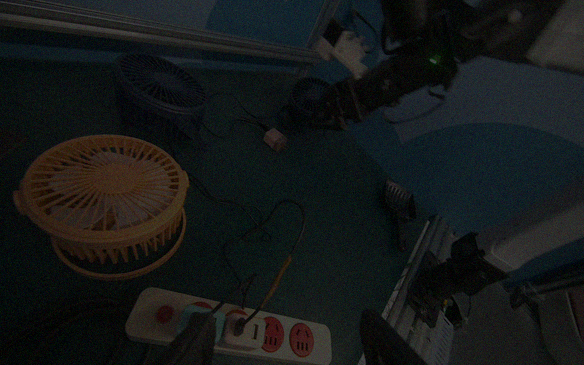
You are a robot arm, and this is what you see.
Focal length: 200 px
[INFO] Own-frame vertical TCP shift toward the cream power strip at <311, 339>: down
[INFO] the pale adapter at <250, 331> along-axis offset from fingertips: 2.7 inches
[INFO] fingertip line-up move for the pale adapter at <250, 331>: left 1.6 inches, then down 5.1 inches
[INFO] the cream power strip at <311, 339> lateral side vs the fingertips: right
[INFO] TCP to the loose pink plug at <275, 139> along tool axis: 16.2 inches
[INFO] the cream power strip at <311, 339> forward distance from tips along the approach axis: 3.9 inches
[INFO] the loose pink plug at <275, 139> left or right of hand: left
